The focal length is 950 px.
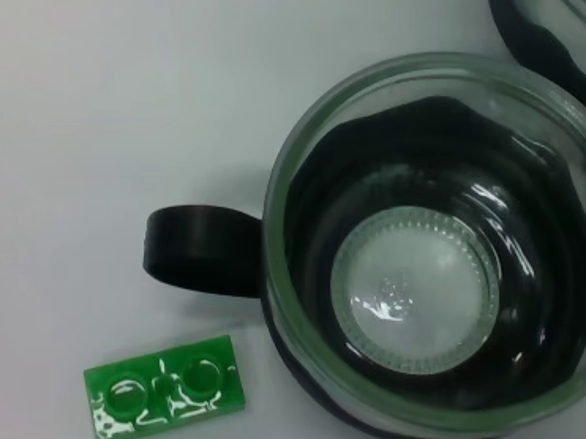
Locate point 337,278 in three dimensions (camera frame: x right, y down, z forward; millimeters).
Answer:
(10, 14, 223)

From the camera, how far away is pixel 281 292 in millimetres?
176

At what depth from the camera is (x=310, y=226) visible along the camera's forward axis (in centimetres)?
21.4

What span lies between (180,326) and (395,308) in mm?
49

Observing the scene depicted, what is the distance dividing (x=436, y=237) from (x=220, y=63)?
0.069 metres

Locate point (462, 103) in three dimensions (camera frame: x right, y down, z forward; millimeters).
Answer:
(36, -25, 203)

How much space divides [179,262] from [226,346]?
2.9cm

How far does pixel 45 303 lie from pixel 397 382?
8.0cm

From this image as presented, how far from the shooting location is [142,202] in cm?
22.7

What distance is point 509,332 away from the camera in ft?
0.717

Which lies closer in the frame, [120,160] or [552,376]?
[552,376]

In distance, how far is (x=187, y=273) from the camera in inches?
7.89

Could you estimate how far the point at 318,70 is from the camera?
0.240m

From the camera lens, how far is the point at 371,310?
22.3 centimetres

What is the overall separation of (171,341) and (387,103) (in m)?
0.072

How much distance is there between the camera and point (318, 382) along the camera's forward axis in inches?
7.41

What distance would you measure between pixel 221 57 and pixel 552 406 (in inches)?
4.65

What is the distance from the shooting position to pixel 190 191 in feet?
0.750

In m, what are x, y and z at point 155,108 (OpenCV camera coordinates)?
(-0.033, -0.027, 0.234)

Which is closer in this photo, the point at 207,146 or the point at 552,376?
the point at 552,376

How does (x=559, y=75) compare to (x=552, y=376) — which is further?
(x=559, y=75)
